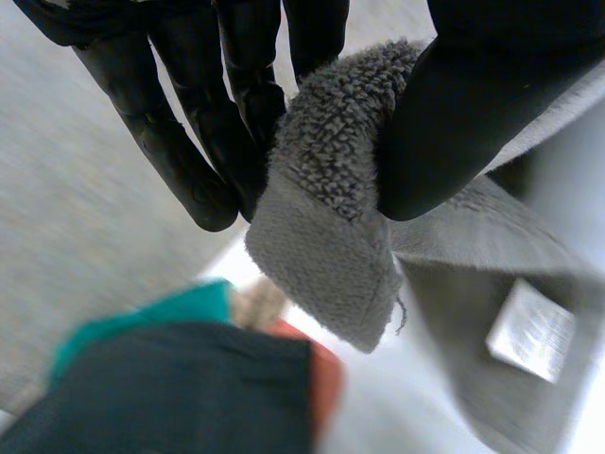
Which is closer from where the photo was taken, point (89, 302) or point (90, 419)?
point (90, 419)

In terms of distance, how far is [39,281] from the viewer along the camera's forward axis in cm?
56.6

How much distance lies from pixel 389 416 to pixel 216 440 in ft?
0.447

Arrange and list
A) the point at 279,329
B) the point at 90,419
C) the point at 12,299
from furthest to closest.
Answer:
the point at 12,299 → the point at 279,329 → the point at 90,419

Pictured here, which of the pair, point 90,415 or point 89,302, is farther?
point 89,302

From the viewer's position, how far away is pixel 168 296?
603 mm

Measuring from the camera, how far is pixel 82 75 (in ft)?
1.778

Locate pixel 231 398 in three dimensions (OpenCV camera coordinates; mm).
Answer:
(-56, 132, 288)

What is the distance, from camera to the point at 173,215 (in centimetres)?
64.2

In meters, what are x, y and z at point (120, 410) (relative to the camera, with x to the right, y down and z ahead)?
(-0.136, 0.134, 0.274)

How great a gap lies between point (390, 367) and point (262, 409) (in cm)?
11.5

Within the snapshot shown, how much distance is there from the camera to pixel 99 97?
557 millimetres

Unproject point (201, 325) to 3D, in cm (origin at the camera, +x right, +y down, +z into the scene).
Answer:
(-9.4, 8.8, 34.2)

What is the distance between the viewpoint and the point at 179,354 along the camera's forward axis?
12.16 inches

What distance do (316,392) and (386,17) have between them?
76.2cm

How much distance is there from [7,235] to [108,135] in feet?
0.671

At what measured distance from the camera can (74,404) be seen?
27.2cm

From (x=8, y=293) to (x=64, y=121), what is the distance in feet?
0.888

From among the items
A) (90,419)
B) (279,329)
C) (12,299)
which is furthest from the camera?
(12,299)

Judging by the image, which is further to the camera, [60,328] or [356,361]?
[60,328]

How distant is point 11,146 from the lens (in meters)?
0.520

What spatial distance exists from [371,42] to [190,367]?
0.725 m

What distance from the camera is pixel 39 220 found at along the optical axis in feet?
1.811
